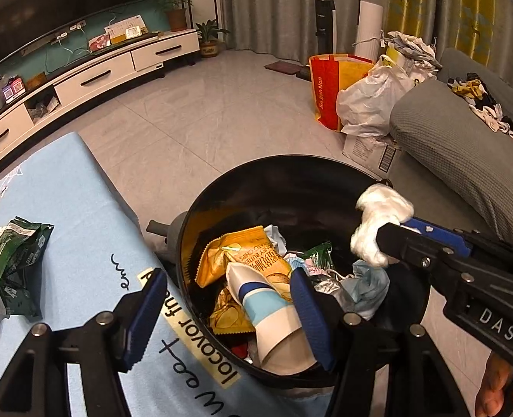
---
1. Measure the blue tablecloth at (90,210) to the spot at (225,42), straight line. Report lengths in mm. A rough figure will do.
2528 millimetres
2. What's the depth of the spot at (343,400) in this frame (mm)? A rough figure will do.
42 millimetres
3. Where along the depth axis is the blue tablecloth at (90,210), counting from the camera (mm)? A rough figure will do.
208 millimetres
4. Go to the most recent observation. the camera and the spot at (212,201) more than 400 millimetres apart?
nope
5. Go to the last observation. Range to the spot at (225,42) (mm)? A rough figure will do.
2044 millimetres
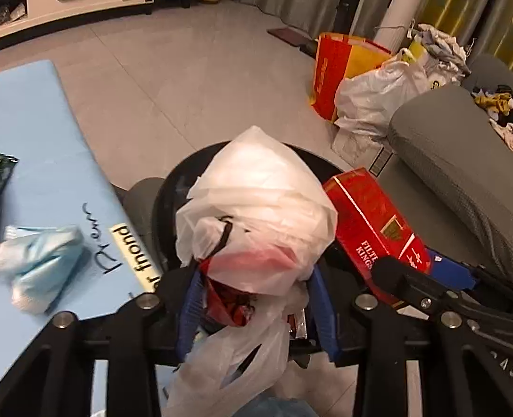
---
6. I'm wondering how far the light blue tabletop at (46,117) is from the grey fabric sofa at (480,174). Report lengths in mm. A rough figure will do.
778 millimetres
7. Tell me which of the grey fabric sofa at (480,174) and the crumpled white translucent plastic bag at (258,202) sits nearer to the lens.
the crumpled white translucent plastic bag
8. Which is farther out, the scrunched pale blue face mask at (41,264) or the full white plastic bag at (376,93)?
the full white plastic bag
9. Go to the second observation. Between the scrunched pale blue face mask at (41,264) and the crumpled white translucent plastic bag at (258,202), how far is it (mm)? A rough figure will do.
146 millimetres
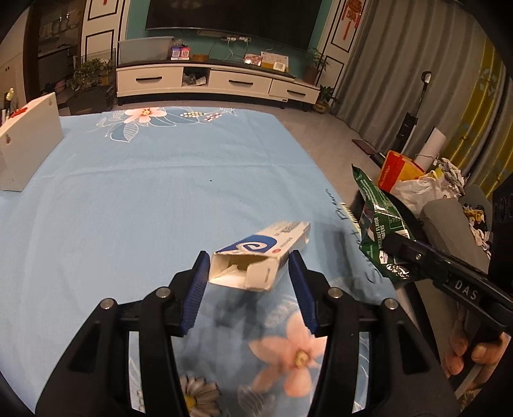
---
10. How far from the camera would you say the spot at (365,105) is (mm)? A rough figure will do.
1877 millimetres
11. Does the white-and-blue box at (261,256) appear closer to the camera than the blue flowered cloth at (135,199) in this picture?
yep
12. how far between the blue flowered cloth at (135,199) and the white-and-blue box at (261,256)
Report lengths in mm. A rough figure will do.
199 millimetres
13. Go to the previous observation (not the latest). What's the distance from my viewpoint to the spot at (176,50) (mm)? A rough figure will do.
1259 millimetres
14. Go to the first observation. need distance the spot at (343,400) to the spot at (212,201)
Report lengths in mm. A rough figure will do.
204 millimetres
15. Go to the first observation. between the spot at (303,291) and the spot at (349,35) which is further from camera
the spot at (349,35)
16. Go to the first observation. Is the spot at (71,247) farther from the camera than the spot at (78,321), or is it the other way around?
the spot at (71,247)
